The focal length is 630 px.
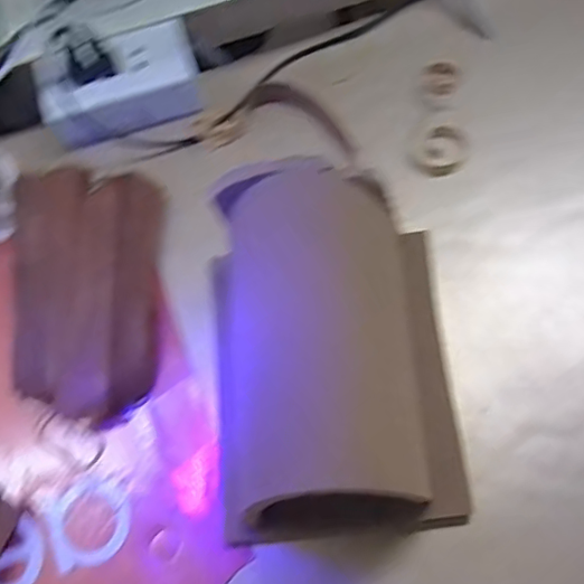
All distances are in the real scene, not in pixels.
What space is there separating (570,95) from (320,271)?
283 mm

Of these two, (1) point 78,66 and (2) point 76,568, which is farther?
(1) point 78,66

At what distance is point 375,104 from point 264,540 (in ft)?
1.149

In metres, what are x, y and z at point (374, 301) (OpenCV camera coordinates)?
(0.054, 0.008, 0.403)

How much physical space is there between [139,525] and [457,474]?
8.35 inches

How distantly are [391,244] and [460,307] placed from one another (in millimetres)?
70

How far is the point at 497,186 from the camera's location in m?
0.495

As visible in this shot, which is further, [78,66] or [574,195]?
[78,66]

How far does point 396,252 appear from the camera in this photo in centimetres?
43.7

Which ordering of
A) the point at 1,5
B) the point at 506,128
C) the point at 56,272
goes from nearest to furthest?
the point at 56,272, the point at 506,128, the point at 1,5

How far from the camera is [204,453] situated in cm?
42.2

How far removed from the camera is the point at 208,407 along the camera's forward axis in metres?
0.434

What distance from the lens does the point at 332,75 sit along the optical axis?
54.1 centimetres

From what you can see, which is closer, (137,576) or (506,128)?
(137,576)

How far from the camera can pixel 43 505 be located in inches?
16.70

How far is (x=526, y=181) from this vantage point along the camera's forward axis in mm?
493

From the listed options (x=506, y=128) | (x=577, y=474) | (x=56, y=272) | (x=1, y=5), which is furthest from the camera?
(x=1, y=5)

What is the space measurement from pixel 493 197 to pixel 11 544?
0.428m

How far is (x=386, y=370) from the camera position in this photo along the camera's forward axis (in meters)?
0.397

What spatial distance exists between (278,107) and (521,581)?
1.304 feet

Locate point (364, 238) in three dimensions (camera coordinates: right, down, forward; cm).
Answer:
(4.8, -3.3, 40.7)

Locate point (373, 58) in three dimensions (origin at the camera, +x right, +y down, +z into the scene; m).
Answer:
(0.070, -0.192, 0.542)

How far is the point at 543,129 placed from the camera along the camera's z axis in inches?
19.95
